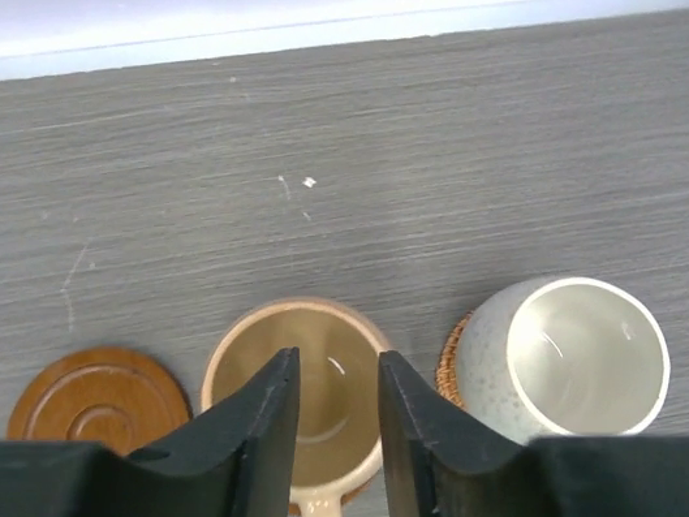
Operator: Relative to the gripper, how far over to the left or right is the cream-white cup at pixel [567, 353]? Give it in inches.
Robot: About 5.4 in right, I think.
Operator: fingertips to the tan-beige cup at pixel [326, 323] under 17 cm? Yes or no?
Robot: yes
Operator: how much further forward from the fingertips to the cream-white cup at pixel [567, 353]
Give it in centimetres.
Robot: Approximately 9.2 cm.
